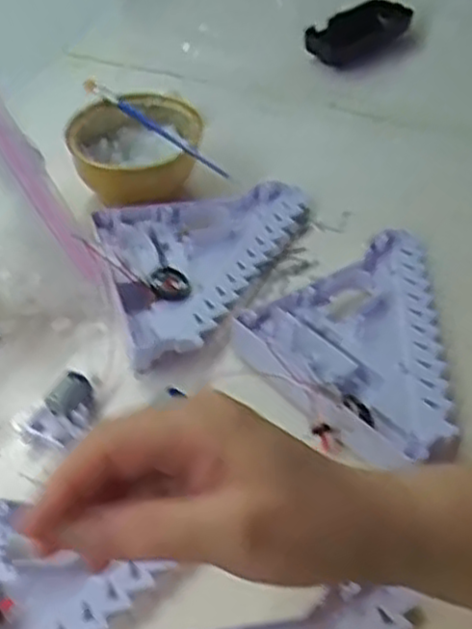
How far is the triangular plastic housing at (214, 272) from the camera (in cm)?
50.2
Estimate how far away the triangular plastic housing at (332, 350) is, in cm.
44.3
